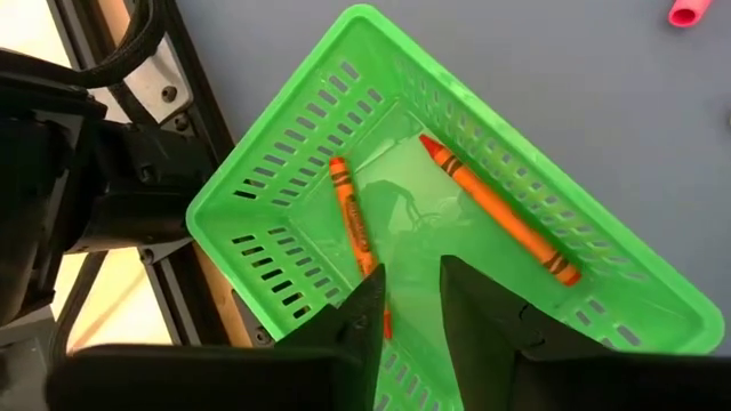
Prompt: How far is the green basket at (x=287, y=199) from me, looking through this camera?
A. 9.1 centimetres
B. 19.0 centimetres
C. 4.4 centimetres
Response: B.

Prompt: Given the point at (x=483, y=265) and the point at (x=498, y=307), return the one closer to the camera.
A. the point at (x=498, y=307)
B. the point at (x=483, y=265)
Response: A.

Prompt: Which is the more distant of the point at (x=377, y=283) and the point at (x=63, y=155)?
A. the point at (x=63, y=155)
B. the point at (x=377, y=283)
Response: A.

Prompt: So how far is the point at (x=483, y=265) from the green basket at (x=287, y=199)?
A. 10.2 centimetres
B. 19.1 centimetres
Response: A.

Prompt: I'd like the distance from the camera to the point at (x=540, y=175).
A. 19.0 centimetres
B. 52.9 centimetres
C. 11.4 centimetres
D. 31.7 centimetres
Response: C.

